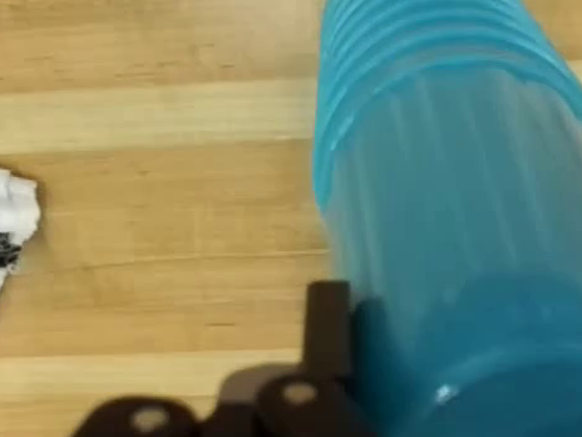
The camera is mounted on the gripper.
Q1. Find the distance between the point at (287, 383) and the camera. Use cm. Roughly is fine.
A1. 12

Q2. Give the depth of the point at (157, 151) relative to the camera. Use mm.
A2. 381

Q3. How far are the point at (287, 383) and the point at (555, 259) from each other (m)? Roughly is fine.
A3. 0.05

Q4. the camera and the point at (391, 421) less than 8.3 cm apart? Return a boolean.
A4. False

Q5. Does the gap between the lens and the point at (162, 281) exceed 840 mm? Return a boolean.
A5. False

